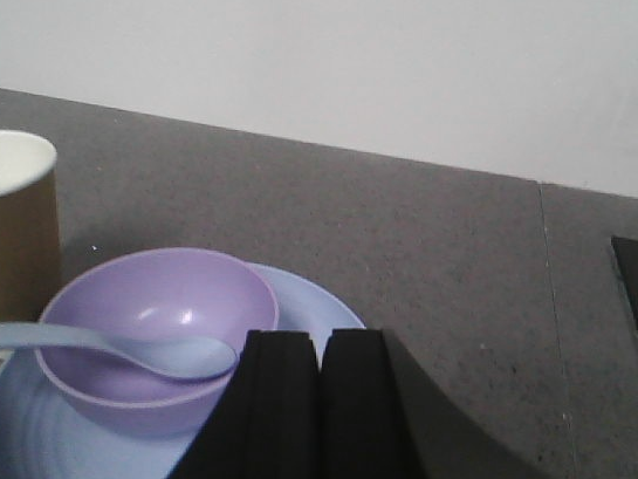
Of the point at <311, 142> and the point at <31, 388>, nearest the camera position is the point at <31, 388>.
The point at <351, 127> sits 67 centimeters from the camera.
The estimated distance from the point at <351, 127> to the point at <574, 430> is 41 centimeters.
